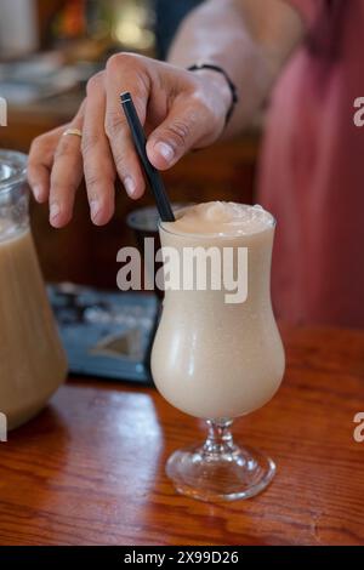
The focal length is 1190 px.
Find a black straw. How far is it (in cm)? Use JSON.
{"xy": [144, 159], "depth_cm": 71.9}
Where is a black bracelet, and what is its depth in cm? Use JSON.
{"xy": [228, 81], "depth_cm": 93.1}
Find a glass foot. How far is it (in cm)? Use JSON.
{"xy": [220, 468], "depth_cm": 76.8}
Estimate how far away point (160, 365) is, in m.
0.746
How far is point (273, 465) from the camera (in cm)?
76.6
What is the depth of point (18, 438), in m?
0.805
